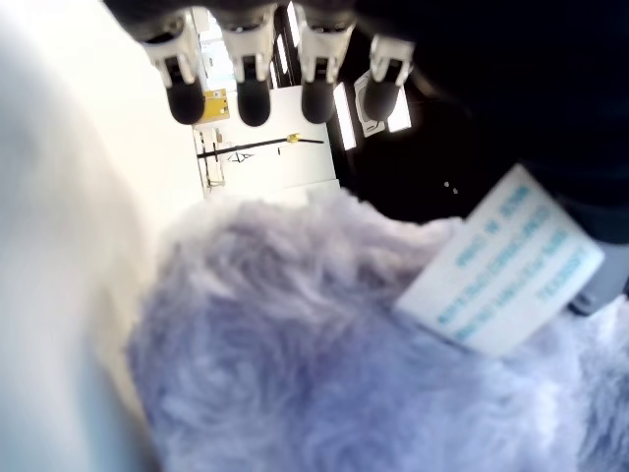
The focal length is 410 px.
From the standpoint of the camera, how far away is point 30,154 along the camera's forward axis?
0.07 metres

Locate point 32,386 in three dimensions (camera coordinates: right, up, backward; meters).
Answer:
(-0.047, -0.025, -0.052)

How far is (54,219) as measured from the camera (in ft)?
0.26

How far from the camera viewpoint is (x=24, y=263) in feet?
0.20

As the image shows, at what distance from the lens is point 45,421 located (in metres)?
0.05

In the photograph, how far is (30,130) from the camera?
7.0 cm

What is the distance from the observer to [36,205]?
7.0cm

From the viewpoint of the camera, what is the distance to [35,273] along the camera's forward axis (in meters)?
0.07

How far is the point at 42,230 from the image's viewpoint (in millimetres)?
71

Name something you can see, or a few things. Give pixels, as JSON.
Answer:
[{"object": "white label", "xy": [501, 260]}]
